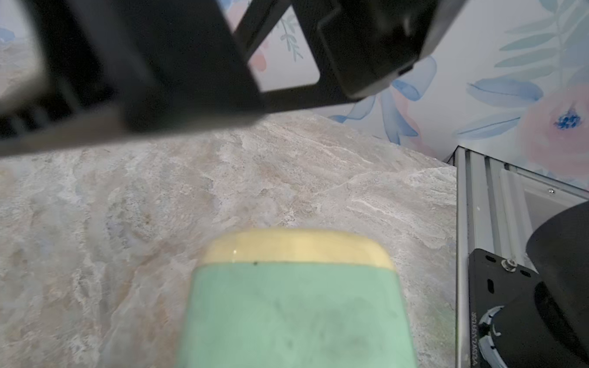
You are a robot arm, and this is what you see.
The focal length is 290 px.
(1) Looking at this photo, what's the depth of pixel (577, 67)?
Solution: Its depth is about 37.5 centimeters.
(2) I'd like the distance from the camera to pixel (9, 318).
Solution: About 20.2 centimeters from the camera.
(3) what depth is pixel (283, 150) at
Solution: The camera is 39.7 centimeters from pixel (283, 150).
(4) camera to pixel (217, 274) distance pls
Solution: 6.9 centimeters.
